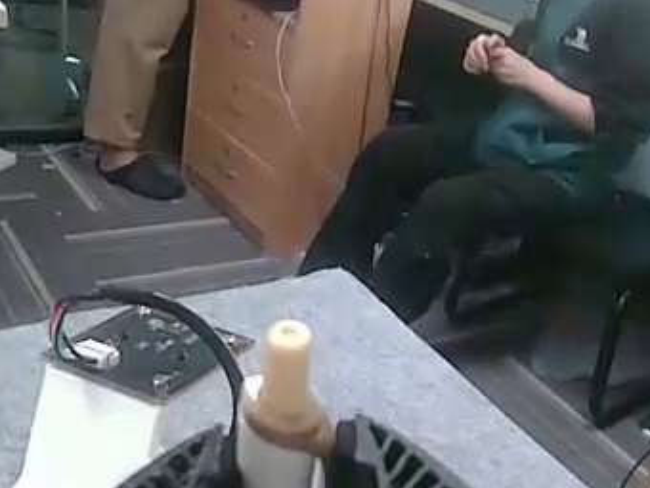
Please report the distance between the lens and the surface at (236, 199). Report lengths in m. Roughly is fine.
2.02m

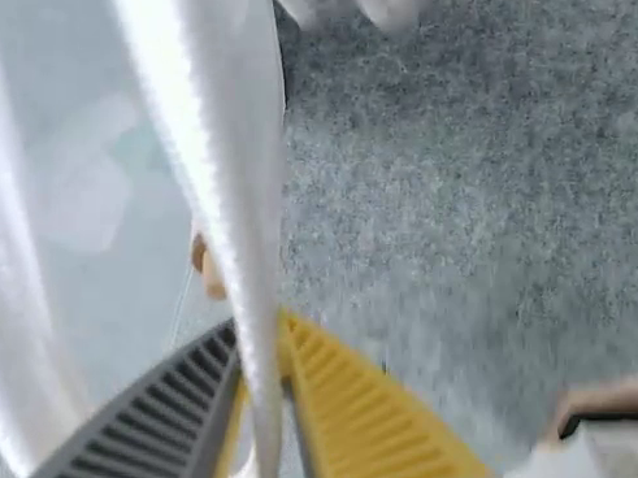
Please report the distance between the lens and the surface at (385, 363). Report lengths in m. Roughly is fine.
0.27m

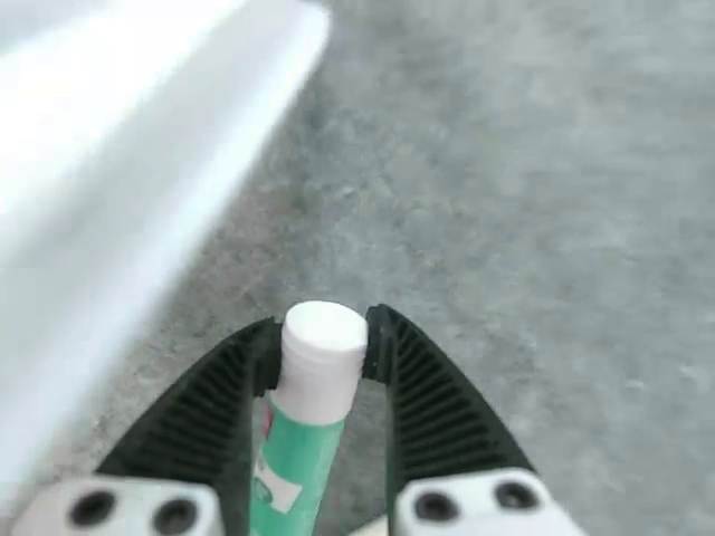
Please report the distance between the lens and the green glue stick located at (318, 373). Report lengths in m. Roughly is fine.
0.12m

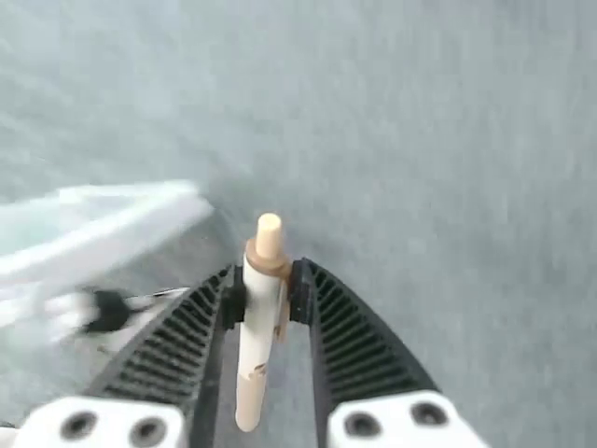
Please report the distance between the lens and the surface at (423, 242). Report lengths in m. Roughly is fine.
0.32m

